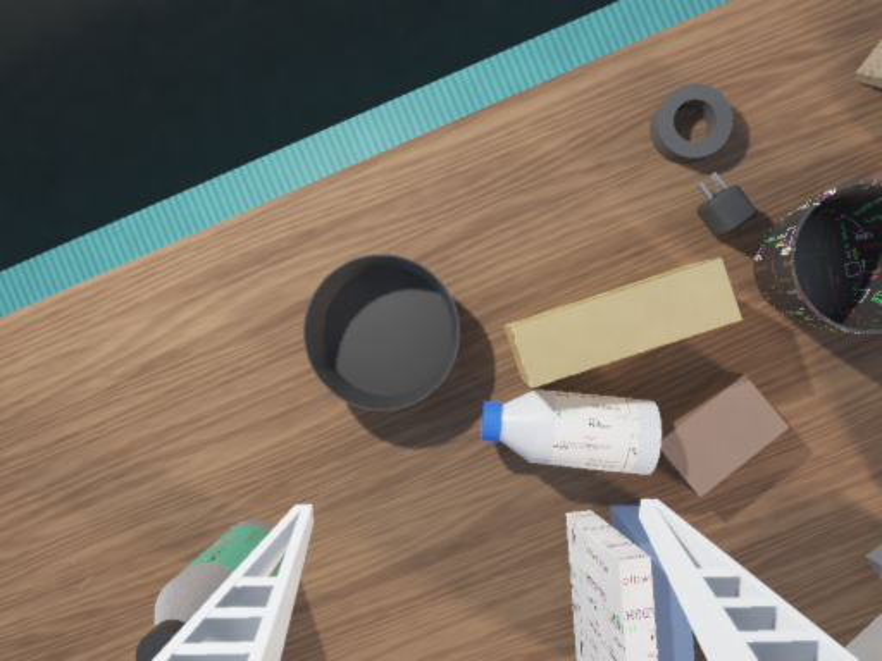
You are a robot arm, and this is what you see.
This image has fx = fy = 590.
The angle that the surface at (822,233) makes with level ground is 0 degrees.
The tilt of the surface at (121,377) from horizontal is 0 degrees.
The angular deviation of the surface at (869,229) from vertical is 11 degrees.
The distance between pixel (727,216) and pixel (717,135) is 7cm.
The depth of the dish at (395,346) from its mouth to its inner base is 4cm.
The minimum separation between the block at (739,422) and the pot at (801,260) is 5cm.
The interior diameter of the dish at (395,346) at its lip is 11cm.
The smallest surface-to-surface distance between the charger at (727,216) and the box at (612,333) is 3cm.
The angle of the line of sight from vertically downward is 3 degrees.
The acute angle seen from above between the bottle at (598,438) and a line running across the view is 5 degrees.
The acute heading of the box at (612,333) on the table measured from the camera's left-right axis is 18 degrees.
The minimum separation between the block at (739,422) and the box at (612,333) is 5cm.
